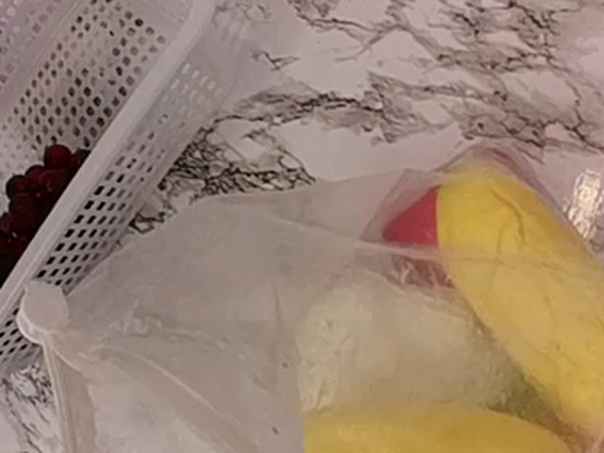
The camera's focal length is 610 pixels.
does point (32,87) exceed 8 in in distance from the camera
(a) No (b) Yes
b

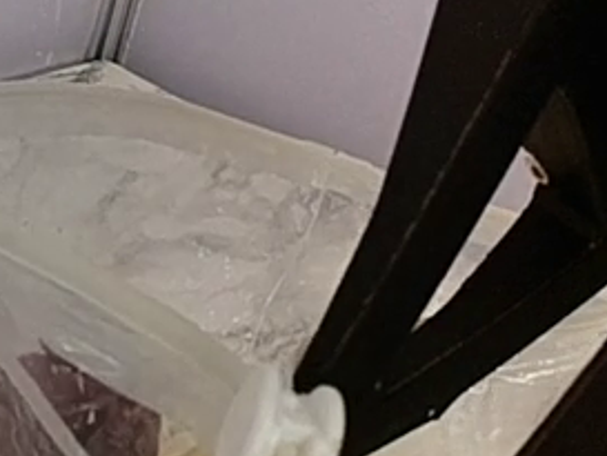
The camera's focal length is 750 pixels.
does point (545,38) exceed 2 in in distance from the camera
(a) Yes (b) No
a

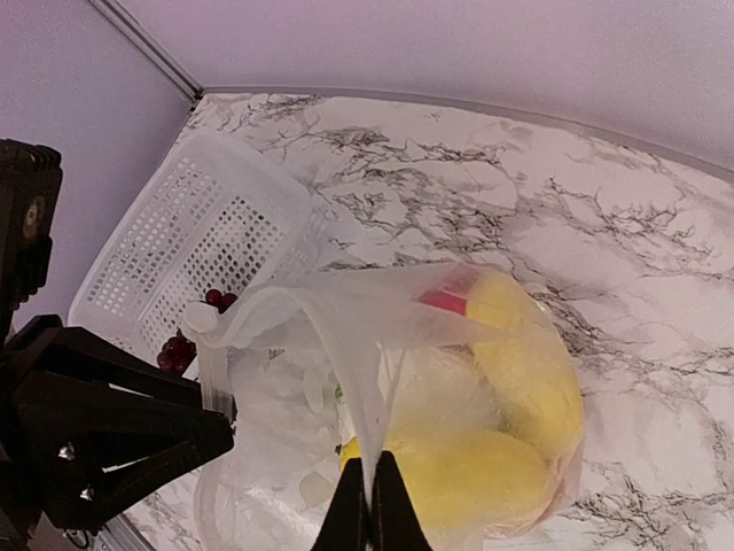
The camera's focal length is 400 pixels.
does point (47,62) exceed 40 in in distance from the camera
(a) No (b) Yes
a

